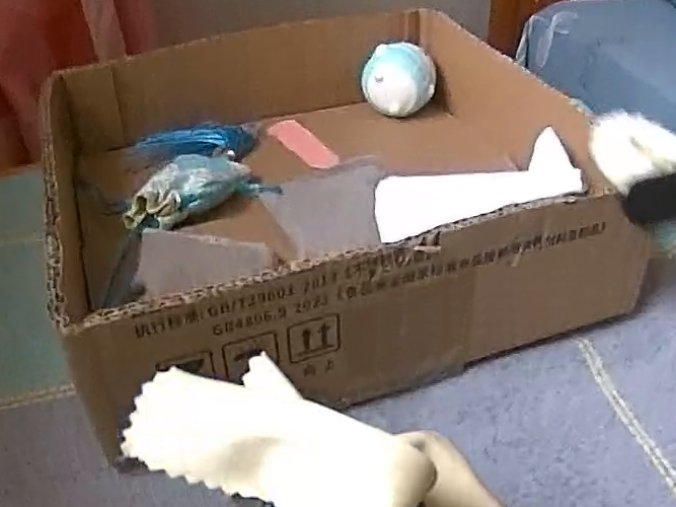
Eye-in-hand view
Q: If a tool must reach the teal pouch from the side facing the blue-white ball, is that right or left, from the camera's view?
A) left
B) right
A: B) right
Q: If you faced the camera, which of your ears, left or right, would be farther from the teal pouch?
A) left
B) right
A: A) left
